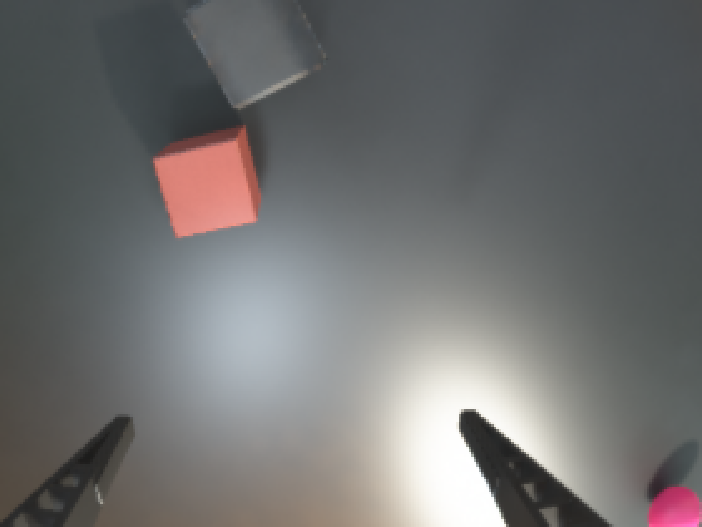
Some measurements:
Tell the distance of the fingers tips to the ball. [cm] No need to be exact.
29cm.
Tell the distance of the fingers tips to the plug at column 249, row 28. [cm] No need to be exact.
10cm.
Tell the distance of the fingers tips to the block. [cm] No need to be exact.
7cm.
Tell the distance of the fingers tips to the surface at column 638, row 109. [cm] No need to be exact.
17cm.
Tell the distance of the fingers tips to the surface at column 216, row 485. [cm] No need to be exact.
13cm.
